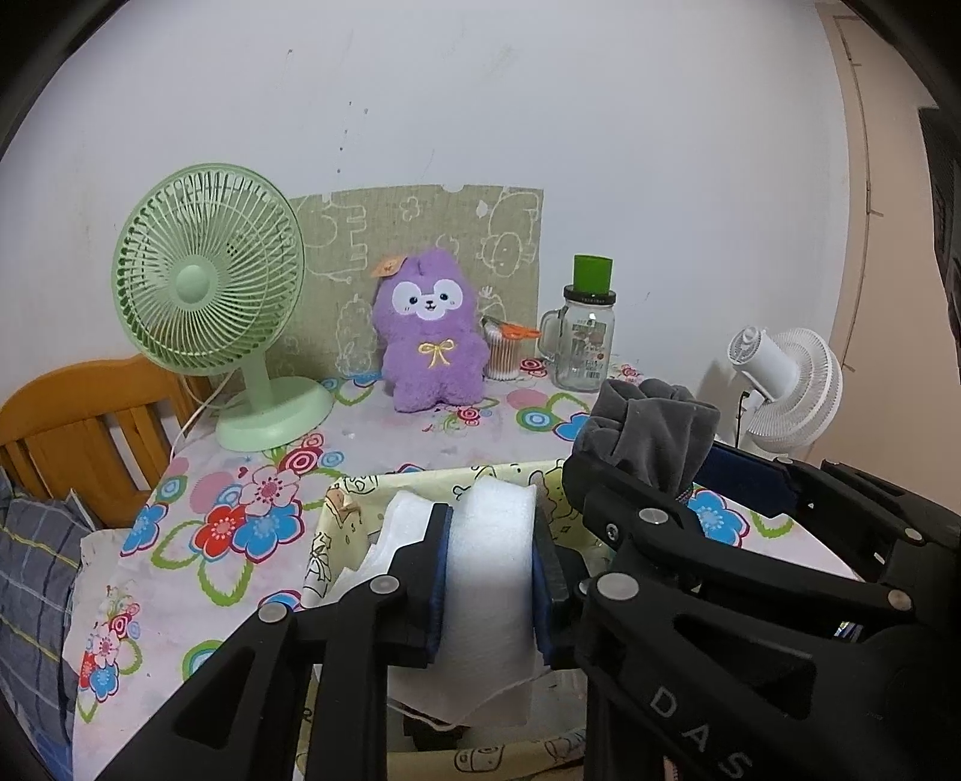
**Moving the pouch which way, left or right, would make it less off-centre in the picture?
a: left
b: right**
a

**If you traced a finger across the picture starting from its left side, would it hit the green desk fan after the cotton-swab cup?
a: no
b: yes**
a

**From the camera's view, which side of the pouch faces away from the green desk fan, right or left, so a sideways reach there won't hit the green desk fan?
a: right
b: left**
a

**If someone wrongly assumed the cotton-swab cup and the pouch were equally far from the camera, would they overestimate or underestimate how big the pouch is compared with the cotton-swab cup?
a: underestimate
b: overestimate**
b

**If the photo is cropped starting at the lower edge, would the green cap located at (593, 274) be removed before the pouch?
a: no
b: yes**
a

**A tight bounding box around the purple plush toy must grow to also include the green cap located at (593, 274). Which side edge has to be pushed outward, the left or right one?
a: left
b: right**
b

